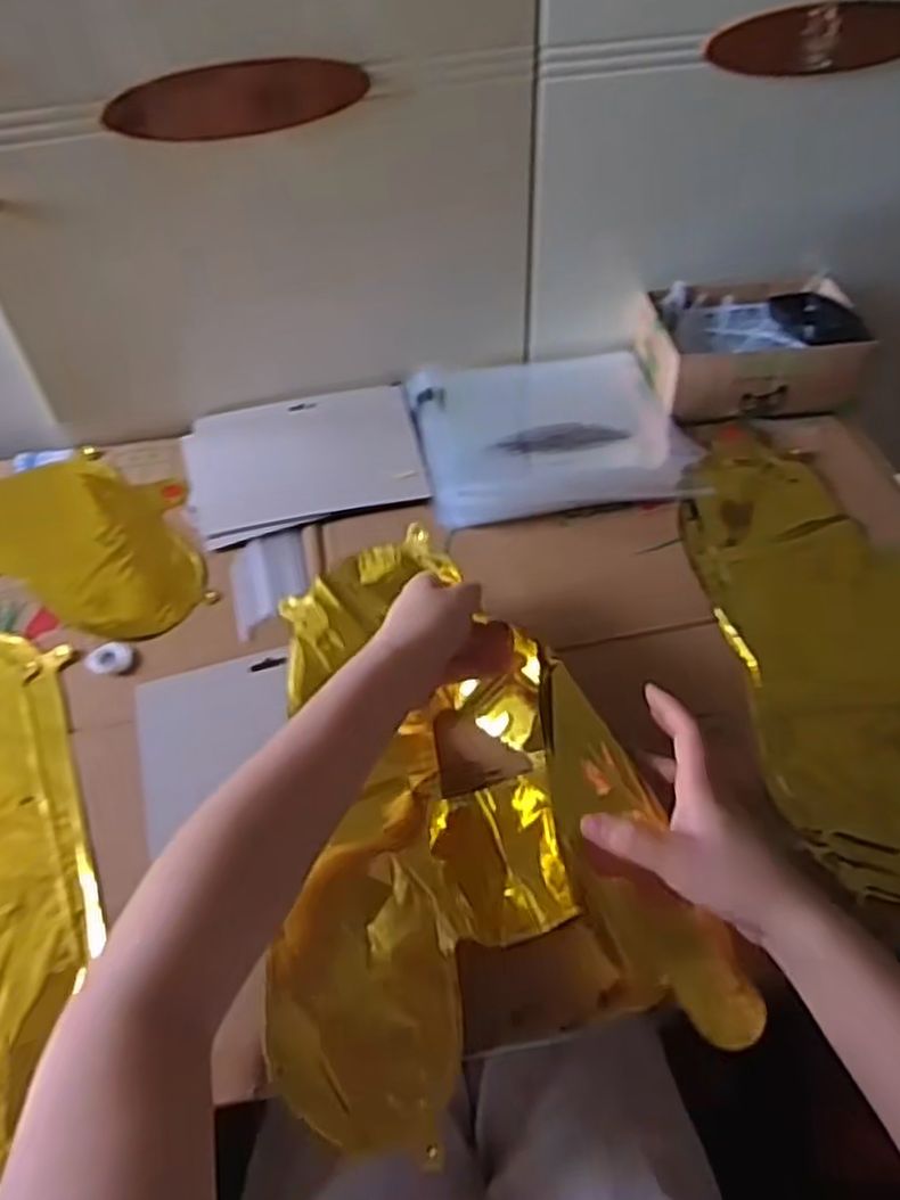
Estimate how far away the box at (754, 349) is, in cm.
79.7
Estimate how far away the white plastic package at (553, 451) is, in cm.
77.1
